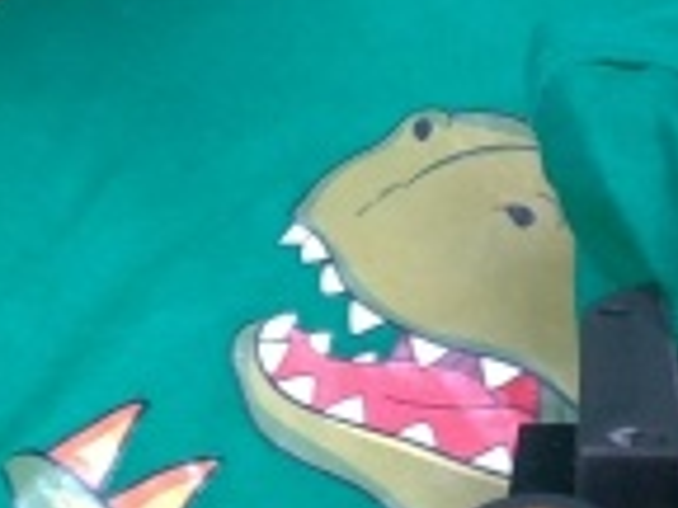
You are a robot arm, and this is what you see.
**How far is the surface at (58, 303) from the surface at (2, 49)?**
6.3 cm

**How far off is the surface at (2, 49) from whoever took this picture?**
21.5 cm

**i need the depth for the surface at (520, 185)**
17.0 cm

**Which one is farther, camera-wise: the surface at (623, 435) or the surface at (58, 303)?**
the surface at (58, 303)

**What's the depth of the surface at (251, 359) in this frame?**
16.2 cm

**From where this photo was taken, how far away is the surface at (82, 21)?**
21.5 cm

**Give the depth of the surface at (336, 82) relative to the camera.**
19.2 cm

